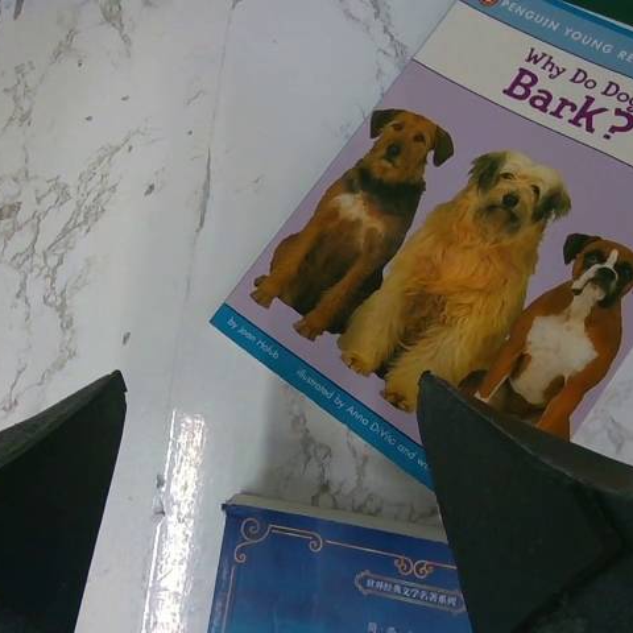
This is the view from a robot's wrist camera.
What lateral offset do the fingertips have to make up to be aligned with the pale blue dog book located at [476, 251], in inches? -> 3.6 in right
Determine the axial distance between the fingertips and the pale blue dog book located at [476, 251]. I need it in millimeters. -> 89 mm
